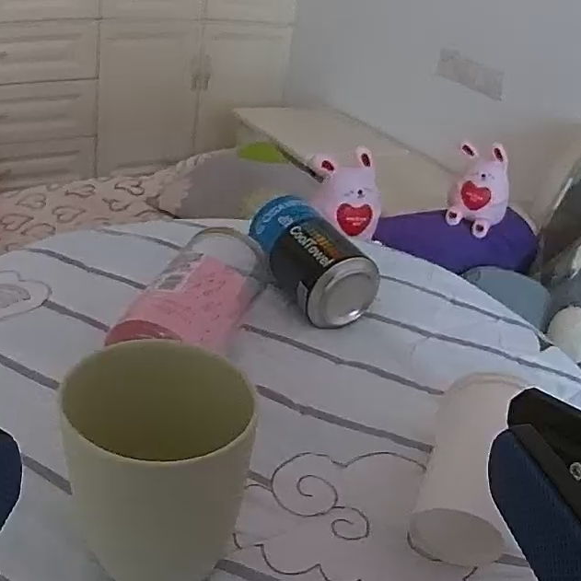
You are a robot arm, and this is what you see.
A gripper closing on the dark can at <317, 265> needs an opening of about 0.063 meters.
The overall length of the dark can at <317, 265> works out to 0.125 meters.
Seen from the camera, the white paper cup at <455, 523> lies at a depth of 0.246 meters.
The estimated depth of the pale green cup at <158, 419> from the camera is 0.251 meters.
